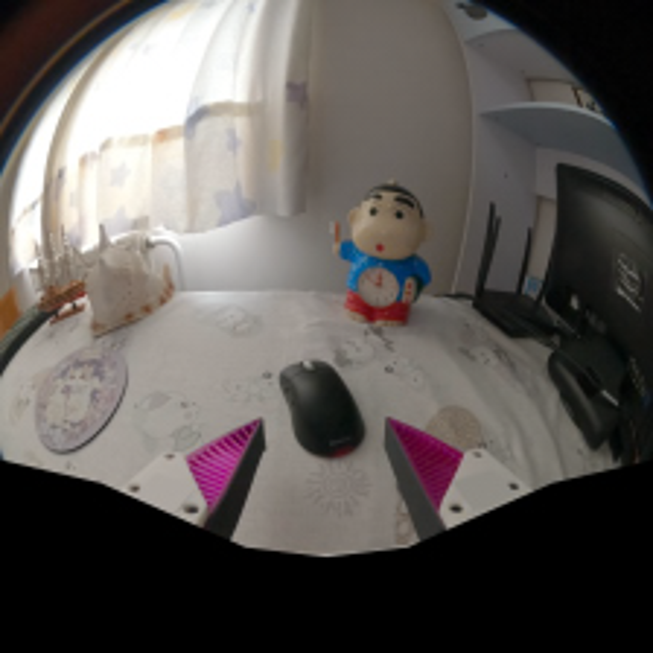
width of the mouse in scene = 5.9 centimetres.
